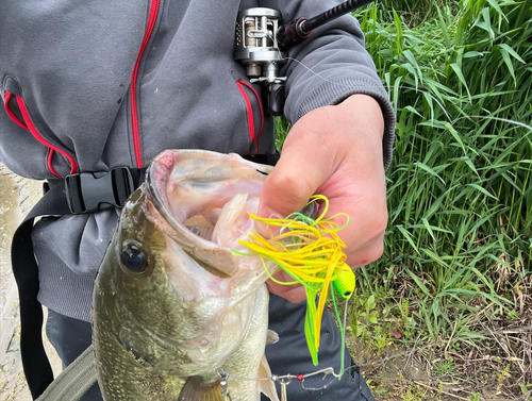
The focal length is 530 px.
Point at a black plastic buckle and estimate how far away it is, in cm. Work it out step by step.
Pixel: (98, 189)
Endpoints: (66, 197), (133, 182)
Size in pixels = sqrt((133 - 66)**2 + (197 - 182)**2) = 69 px
Physical size ~ 6.5 cm
Depth = focal length * physical size / size in pixels = 530 * 6.5 / 69 = 49.9 cm
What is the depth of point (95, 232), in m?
0.517
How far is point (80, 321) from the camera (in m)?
0.562
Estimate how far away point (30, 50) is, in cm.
47.1
